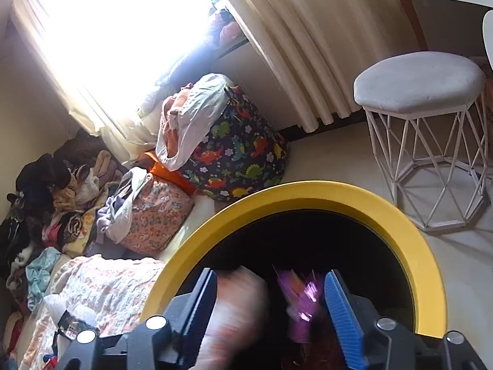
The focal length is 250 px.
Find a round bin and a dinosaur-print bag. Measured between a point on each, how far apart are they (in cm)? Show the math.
Round bin: at (302, 226), depth ≈ 25.2 cm
Dinosaur-print bag: at (239, 159), depth ≈ 109.3 cm
Gap in the image plane ≈ 31.0 cm
Depth gap = 109.3 - 25.2 = 84.1 cm
Distance = √(gap in the image plane² + depth gap²) = √(31.0² + 84.1²) = 89.6 cm
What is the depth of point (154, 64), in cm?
148.3
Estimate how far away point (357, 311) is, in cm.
8.4
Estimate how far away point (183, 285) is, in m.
0.256
